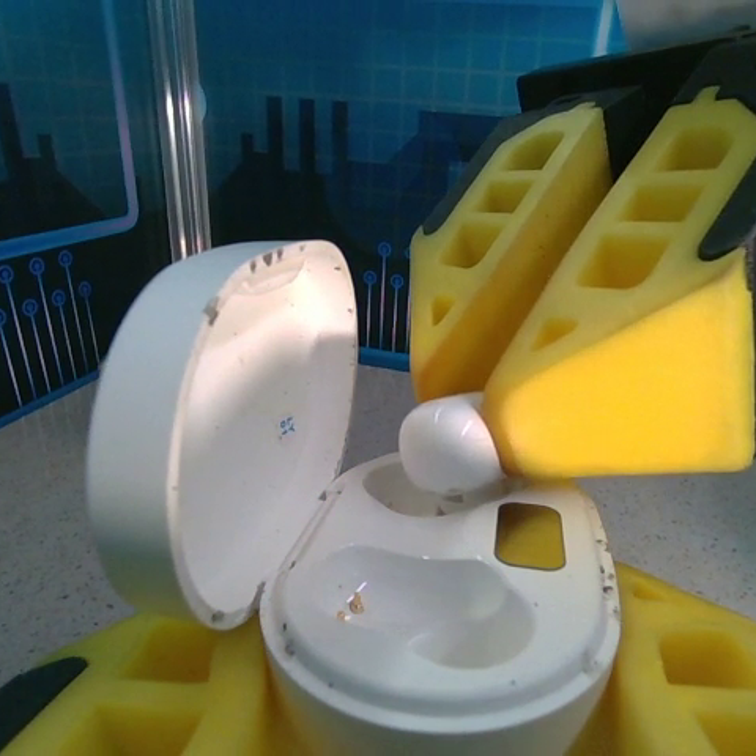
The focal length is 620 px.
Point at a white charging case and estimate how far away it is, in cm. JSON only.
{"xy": [413, 644], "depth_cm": 6.0}
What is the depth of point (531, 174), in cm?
10.9
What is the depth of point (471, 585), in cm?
6.7
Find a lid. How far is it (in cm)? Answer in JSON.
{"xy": [224, 402], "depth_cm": 7.2}
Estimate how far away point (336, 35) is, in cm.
69.6
